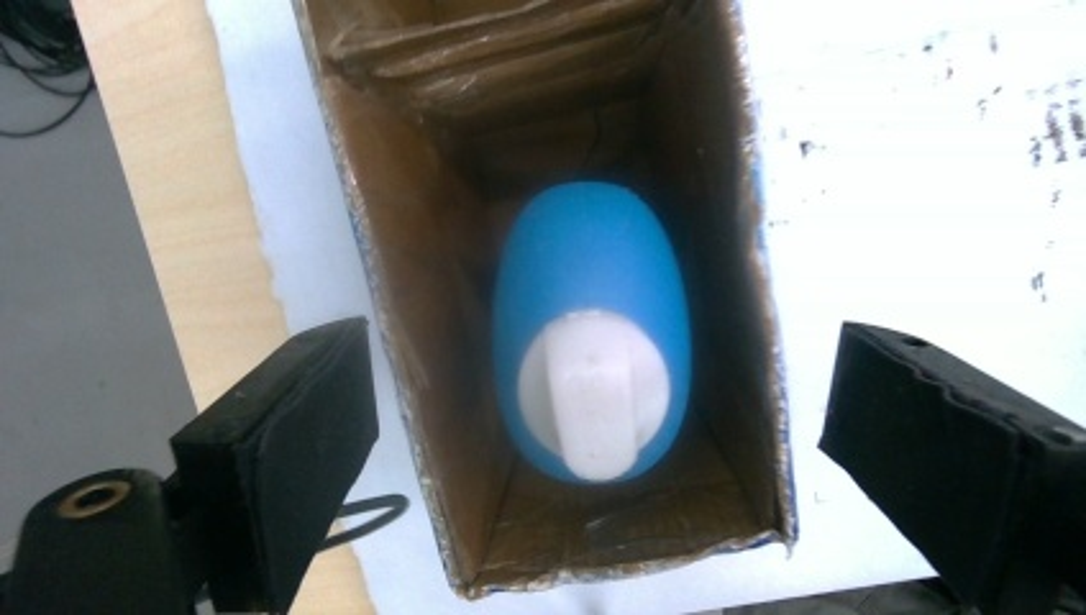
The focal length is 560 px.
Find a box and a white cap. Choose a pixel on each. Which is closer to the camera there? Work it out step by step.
Box: at (495, 96), depth ≈ 21.9 cm
White cap: at (592, 388), depth ≈ 11.0 cm
Compare the depths: 11.0 < 21.9
Closer to the camera: white cap
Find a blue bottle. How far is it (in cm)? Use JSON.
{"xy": [590, 298], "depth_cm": 12.8}
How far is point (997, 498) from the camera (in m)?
0.064
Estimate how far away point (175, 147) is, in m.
0.331
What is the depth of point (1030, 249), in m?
0.292
